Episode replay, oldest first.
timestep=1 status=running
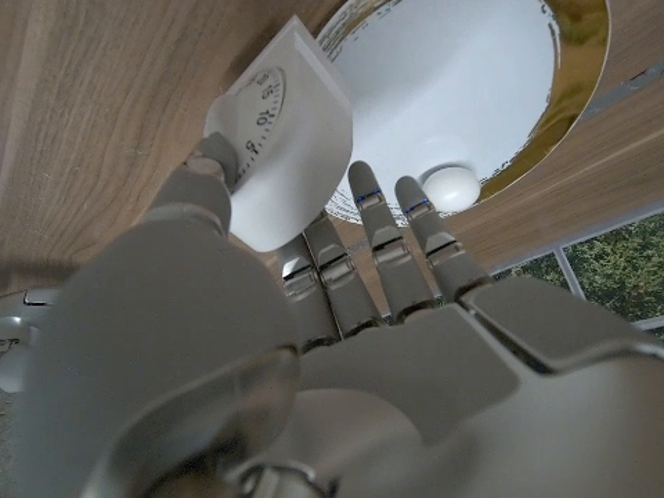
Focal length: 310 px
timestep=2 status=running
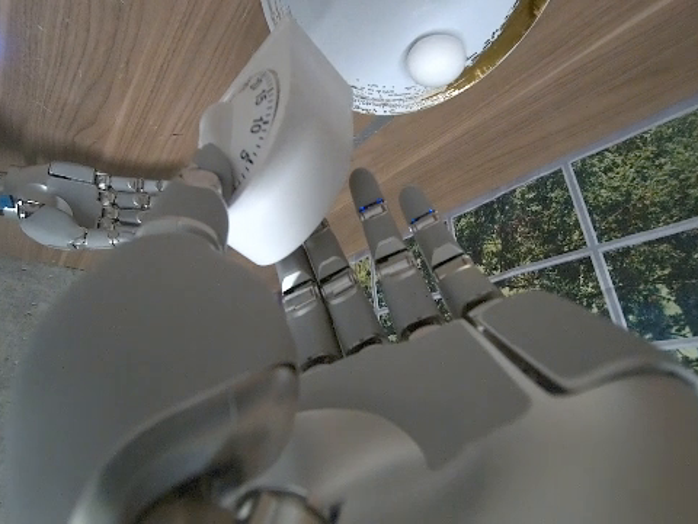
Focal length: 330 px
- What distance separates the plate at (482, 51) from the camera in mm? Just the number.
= 352
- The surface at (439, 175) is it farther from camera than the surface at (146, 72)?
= Yep.
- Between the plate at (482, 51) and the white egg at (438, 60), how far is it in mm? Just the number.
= 62
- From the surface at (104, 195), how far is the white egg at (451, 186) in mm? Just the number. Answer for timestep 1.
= 350
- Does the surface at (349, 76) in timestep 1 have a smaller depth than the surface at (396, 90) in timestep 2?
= Yep.
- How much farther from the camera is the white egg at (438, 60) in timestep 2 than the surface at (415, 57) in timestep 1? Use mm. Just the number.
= 100
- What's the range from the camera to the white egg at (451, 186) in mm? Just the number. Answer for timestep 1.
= 311
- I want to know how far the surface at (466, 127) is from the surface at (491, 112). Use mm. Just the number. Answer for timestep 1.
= 22
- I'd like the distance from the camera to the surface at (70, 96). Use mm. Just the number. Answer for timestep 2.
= 377
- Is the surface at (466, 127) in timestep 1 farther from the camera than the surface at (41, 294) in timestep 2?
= Nope.
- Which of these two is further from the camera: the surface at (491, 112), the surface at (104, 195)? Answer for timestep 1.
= surface at (104, 195)
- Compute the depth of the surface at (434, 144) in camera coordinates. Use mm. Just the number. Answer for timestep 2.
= 483
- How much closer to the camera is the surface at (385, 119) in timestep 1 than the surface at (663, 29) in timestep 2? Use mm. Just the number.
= 84
